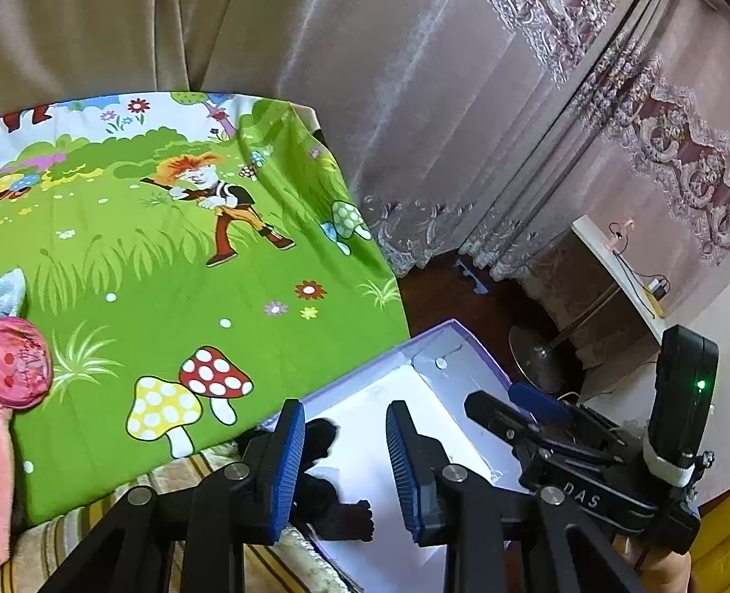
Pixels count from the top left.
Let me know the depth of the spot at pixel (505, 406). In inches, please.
6.7in
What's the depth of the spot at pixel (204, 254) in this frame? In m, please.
0.332m
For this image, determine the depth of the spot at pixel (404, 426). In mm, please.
98mm
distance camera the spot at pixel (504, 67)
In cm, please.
67.0cm
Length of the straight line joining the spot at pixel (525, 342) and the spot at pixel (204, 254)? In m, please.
1.626m
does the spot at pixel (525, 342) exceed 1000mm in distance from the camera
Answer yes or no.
yes
